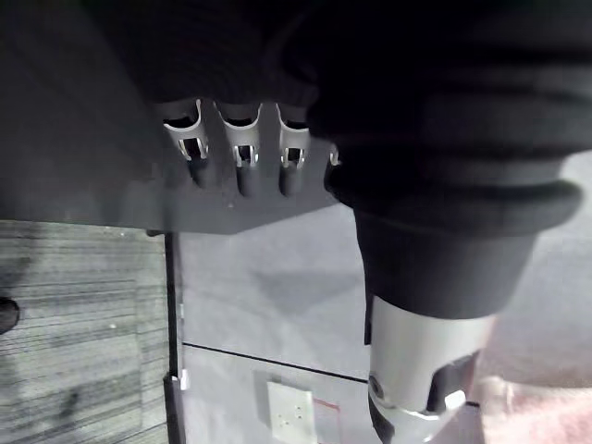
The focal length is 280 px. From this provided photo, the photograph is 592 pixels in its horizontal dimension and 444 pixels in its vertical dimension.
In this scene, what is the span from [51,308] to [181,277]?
273 millimetres

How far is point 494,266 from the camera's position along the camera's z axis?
6.3 cm

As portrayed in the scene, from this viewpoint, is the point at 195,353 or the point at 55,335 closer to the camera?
the point at 55,335

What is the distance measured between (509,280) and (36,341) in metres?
0.762

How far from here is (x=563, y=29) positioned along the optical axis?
38 mm

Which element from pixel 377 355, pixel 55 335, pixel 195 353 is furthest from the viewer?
pixel 195 353

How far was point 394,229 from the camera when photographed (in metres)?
0.069

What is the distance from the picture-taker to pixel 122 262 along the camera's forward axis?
674 mm

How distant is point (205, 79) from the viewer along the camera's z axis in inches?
3.35

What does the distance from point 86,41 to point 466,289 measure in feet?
0.481

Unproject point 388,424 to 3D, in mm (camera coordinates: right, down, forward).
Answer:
(32, 71, 102)

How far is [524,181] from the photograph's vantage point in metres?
0.053

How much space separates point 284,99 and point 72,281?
713 millimetres

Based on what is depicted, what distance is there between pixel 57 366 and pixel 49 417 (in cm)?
9.5

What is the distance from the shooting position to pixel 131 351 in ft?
2.201

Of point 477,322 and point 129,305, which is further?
point 129,305

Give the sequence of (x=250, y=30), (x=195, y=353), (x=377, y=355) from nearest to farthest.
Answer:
(x=250, y=30) → (x=377, y=355) → (x=195, y=353)

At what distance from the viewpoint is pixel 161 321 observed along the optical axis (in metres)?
0.724

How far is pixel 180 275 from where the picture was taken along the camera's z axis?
0.767 meters

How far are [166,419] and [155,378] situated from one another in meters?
0.113

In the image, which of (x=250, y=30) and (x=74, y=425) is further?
(x=74, y=425)

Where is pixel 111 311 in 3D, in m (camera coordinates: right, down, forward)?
(-0.442, 0.185, 0.646)

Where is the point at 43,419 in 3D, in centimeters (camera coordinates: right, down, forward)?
(-50.2, 36.4, 53.0)
